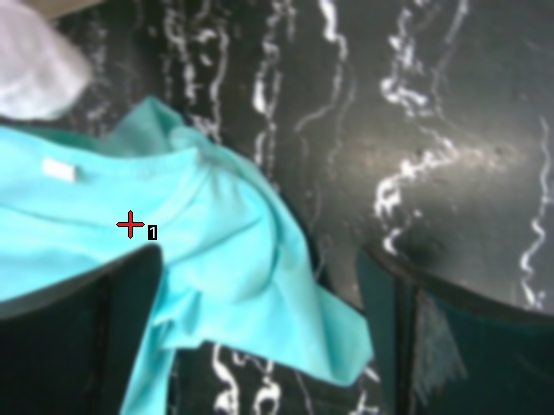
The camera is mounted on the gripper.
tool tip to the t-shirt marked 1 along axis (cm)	6.6
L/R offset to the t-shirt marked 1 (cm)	left by 9.6
